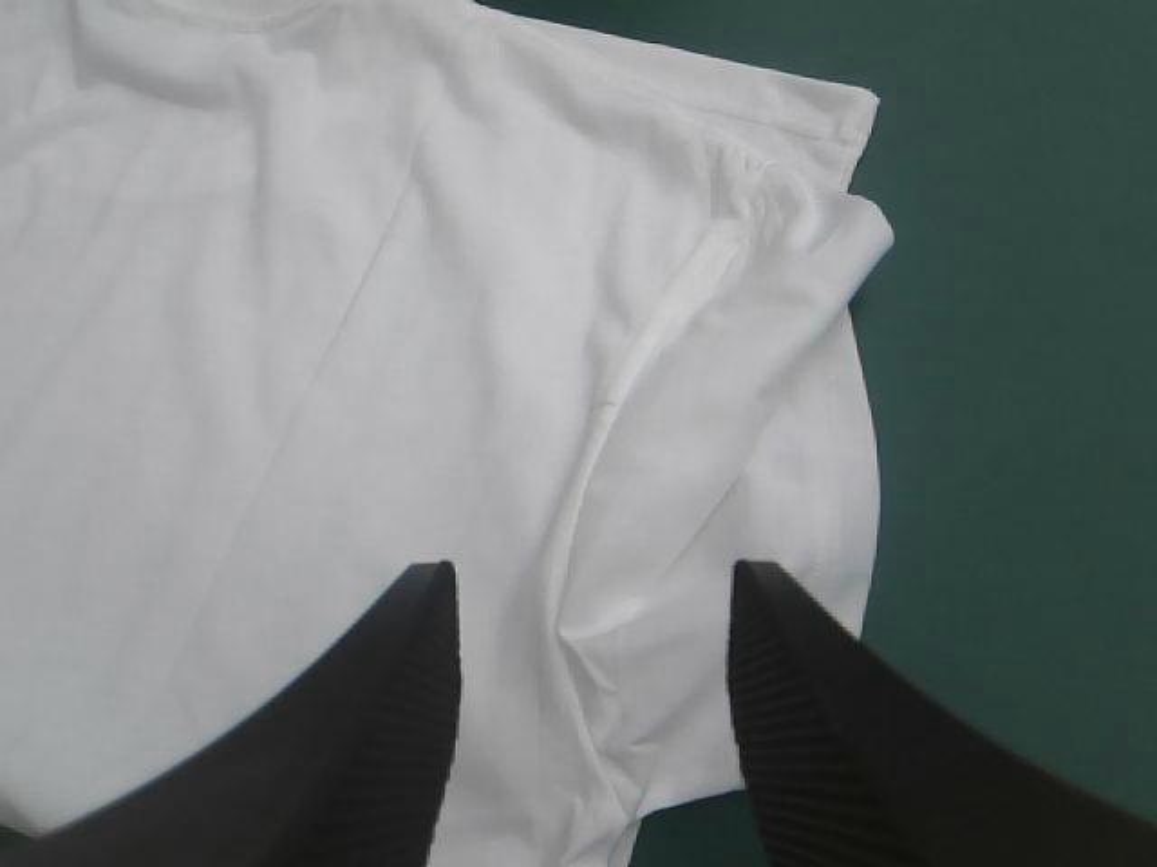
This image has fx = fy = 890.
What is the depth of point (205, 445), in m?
0.31
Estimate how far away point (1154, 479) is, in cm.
27.4
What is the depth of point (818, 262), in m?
0.31
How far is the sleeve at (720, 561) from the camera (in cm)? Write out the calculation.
Actual size ≈ 21.7 cm
Opposite edges: (668, 805), (803, 174)
Size in pixels = √((803 - 668)² + (805 - 174)²) = 645 px
Distance = focal length × actual size / size in pixels = 890 × 21.7 / 645 = 29.9 cm
